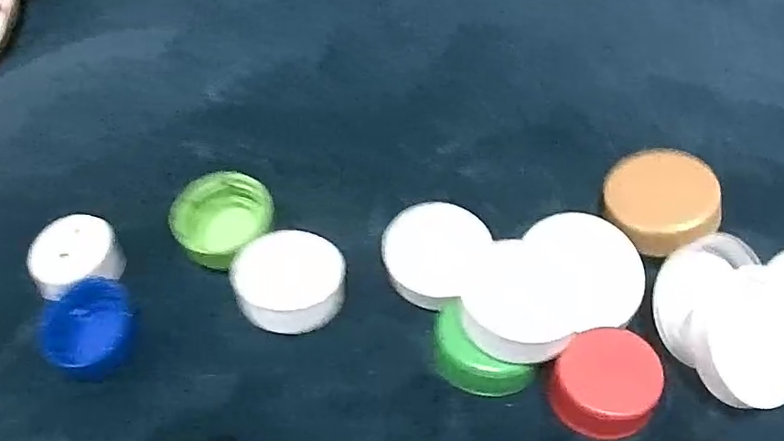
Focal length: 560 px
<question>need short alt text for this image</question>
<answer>Assorted colourful plastic caps lying on a dark surface.</answer>
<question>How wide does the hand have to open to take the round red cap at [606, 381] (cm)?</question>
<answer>about 2.8 centimeters</answer>
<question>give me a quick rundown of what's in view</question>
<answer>A bunch of round plastic caps or lids is scattered on a dark blue-grey surface. Many are white, with others in blue, green, red and gold-orange. Some on the right overlap each other, and the upper part of the surface is mostly bare.</answer>
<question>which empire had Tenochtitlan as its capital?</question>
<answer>The Aztec Empire</answer>
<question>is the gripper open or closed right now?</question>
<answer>Can't tell, jaws aren't clearly visible</answer>
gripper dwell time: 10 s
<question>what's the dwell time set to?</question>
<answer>The gripper dwell time is 10 s.</answer>
